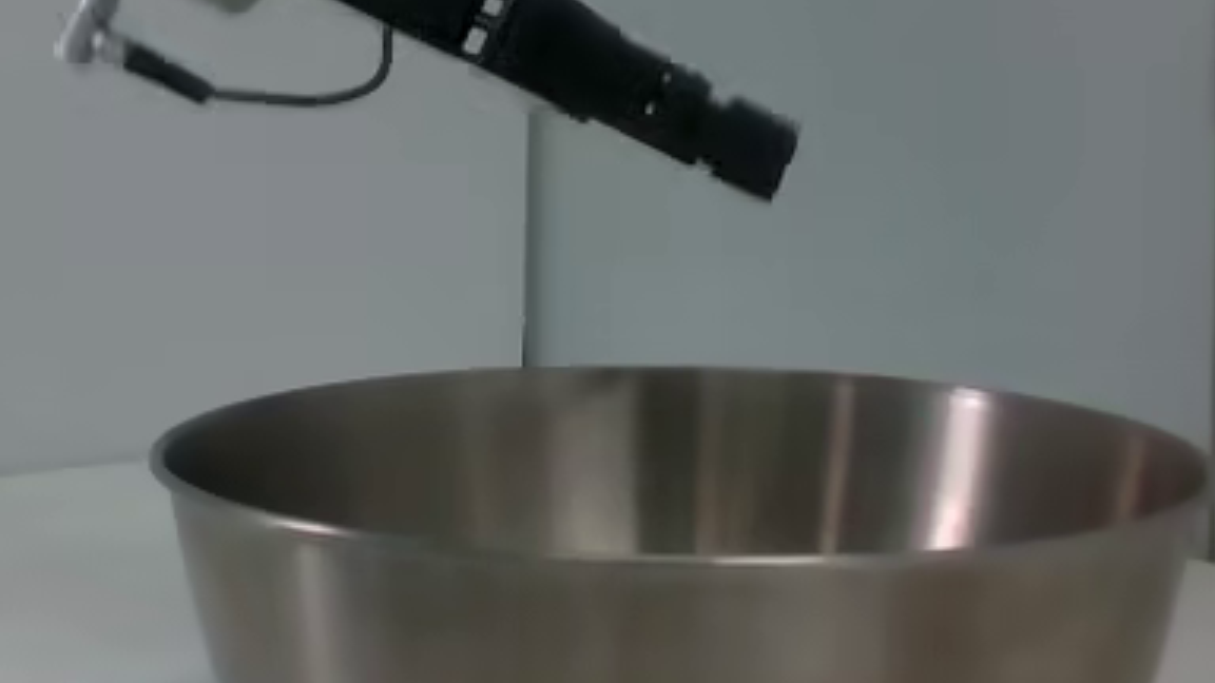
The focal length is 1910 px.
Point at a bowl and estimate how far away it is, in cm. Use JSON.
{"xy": [634, 665], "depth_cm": 31.9}
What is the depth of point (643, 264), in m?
0.97
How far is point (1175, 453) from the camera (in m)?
0.40
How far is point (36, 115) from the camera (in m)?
0.88
